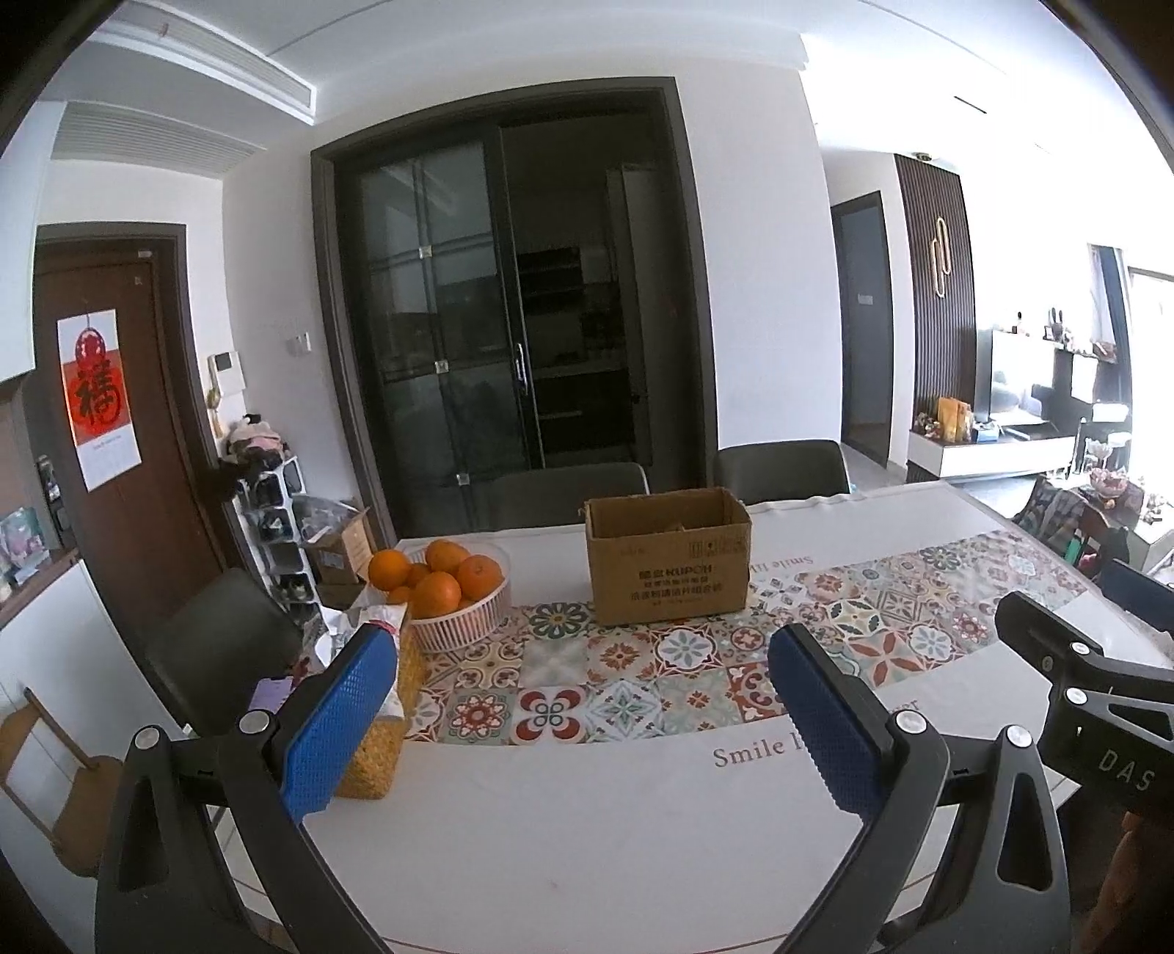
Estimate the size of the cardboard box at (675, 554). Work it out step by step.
True size ≈ 22.5 cm
Opposite edges: (589, 563), (749, 547)
Size in pixels = √((749 - 589)² + (563 - 547)²) = 161 px
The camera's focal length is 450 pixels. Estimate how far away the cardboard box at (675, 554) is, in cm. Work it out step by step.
Distance from the camera = focal length · true size / size in pixels = 450 · 22.5 / 161 = 62.9 cm
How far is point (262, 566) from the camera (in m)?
1.763
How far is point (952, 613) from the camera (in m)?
0.519
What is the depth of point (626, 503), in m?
0.733
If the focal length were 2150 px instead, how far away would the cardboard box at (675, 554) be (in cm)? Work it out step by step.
Distance from the camera = focal length · true size / size in pixels = 2150 · 22.5 / 161 = 300.5 cm
